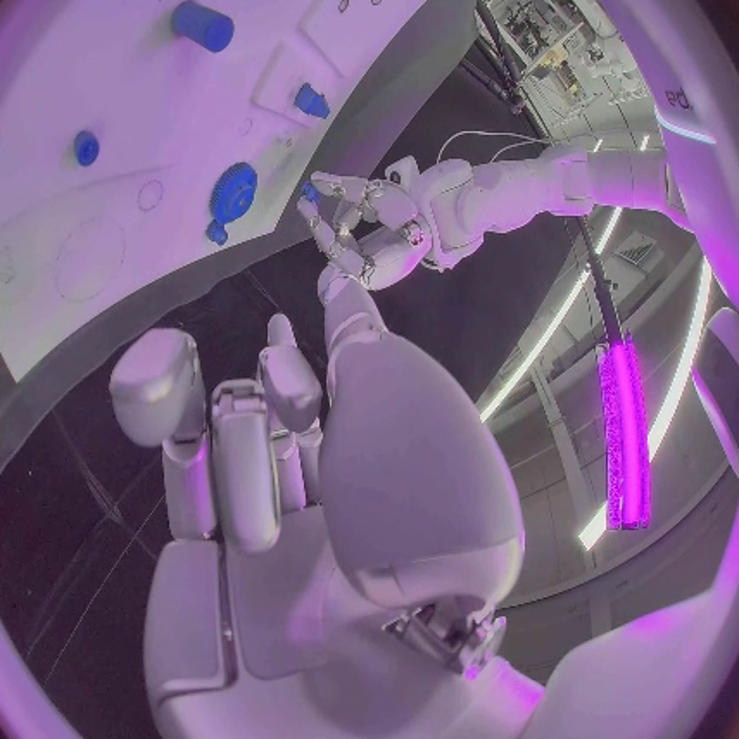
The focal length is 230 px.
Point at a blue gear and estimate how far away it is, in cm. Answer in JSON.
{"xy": [233, 187], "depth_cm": 20.2}
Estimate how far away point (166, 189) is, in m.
0.14
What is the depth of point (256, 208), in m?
0.29
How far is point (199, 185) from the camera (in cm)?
17.4
